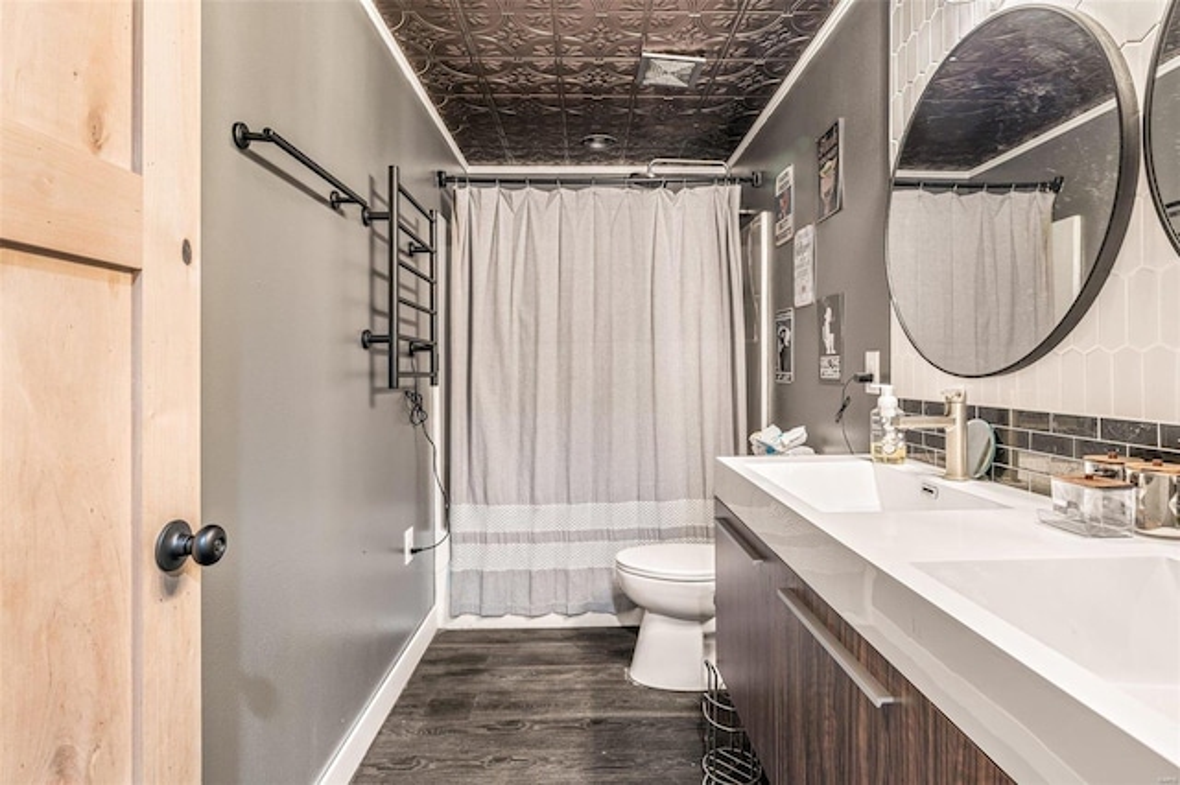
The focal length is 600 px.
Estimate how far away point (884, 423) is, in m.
1.498
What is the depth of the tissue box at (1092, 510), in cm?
86.6
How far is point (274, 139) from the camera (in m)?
1.156
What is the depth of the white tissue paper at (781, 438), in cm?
206.6
